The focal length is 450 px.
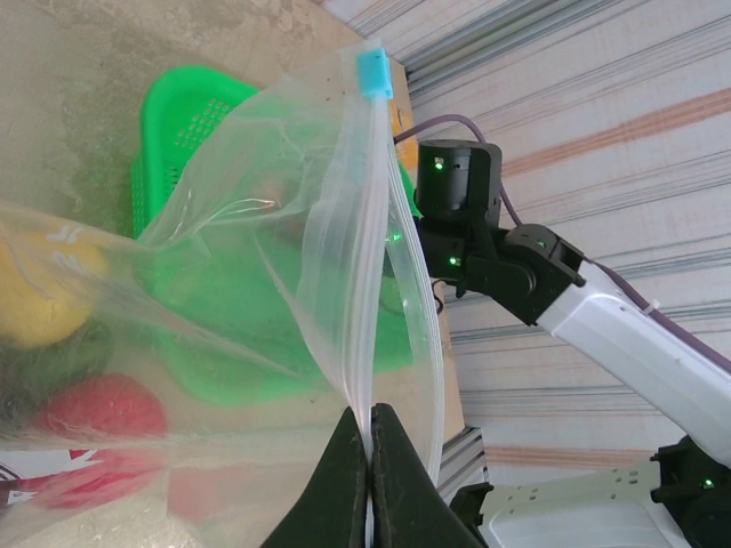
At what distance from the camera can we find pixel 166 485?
1.174ft

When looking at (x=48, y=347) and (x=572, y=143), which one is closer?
(x=48, y=347)

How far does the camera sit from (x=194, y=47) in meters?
0.471

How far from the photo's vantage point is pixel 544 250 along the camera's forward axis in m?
0.361

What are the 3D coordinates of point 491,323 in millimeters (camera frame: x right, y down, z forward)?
(247, 99, 842)

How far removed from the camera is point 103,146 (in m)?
0.374

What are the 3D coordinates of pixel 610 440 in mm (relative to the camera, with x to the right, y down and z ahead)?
(411, 279, 727)

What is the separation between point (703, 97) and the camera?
658mm

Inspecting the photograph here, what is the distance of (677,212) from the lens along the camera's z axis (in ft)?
2.215

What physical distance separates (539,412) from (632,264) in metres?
0.300

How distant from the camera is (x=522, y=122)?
2.654 feet

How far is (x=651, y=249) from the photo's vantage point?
0.695m

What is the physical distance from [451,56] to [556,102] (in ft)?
0.749

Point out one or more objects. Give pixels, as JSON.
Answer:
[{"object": "zip-top bag", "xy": [230, 230]}, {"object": "zipper", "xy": [368, 233]}]

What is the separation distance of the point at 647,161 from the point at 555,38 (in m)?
0.271

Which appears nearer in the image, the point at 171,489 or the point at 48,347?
the point at 48,347

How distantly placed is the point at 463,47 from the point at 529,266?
65.6 cm

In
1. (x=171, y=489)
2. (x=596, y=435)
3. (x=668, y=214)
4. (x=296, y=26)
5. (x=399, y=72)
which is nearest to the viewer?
(x=171, y=489)
